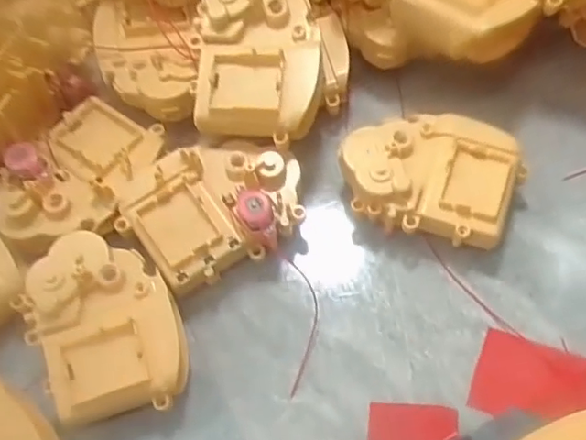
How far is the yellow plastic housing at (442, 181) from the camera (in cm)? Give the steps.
Edges: (343, 177), (524, 177)
Real size ≈ 10.6 cm
Size in pixels = 524 - 343 = 181 px
Focal length ≈ 580 px
Depth = focal length × real size / size in pixels = 580 × 10.6 / 181 = 34.0 cm
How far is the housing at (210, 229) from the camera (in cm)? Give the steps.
Edges: (115, 222), (301, 222)
Real size ≈ 10.5 cm
Size in pixels = 301 - 115 = 186 px
Depth = focal length × real size / size in pixels = 580 × 10.5 / 186 = 32.7 cm
